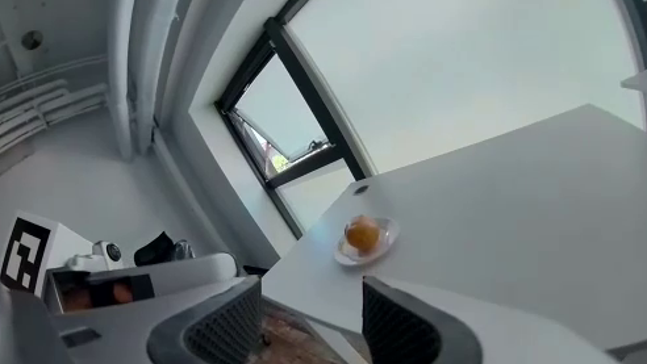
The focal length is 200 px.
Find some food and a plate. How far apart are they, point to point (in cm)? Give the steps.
Food: at (363, 230), depth: about 36.7 cm
Plate: at (349, 255), depth: about 39.9 cm
Difference in the image plane: about 6.6 cm
Depth difference = 39.9 - 36.7 = 3.2 cm
Total distance = sqrt(difference in the image plane^2 + depth difference^2) = sqrt(6.6^2 + 3.2^2) = 7.3 cm
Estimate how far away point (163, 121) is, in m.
1.724
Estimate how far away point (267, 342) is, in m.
1.142
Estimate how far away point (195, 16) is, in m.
0.878
